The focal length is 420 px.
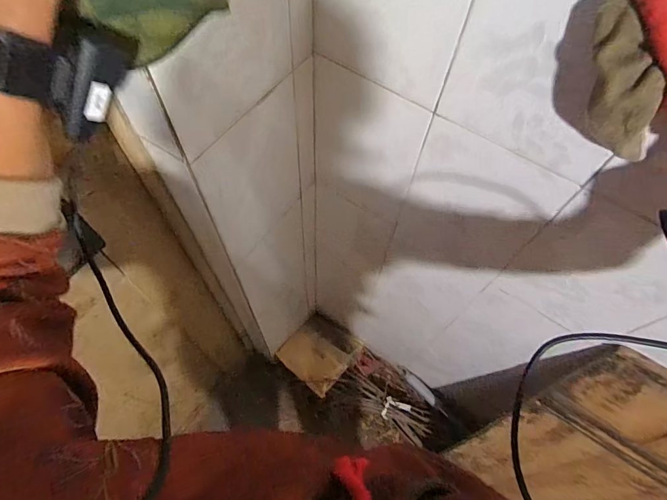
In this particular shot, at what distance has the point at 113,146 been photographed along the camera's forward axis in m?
0.502

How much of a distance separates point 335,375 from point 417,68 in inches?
46.14

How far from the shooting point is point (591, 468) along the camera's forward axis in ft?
2.963

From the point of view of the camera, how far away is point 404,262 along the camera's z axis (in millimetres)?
912

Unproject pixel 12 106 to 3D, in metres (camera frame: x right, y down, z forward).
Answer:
(-0.192, -0.086, 0.249)

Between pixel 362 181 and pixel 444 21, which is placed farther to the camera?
pixel 362 181

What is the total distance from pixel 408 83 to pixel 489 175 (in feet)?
0.553

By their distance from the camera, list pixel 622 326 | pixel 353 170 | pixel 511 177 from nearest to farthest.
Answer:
pixel 511 177 < pixel 622 326 < pixel 353 170

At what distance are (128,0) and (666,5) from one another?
398mm

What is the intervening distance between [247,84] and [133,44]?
0.174 meters

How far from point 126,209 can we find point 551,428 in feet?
2.981

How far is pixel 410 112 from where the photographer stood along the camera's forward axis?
57.1cm

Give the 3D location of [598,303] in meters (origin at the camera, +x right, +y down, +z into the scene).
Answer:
(0.401, 0.081, 0.632)

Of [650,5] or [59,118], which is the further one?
[650,5]

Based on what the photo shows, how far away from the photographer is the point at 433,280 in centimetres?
90.1

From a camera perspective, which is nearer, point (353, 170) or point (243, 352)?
point (353, 170)

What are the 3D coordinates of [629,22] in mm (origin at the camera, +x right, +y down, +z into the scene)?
(230, -177, 326)

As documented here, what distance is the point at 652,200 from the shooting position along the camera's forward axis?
0.464 m

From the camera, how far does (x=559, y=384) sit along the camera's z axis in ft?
2.621

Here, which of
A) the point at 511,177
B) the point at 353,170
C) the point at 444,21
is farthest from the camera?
the point at 353,170

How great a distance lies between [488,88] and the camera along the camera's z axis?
0.479m

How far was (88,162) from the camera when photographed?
48.1 centimetres

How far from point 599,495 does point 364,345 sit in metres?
0.793
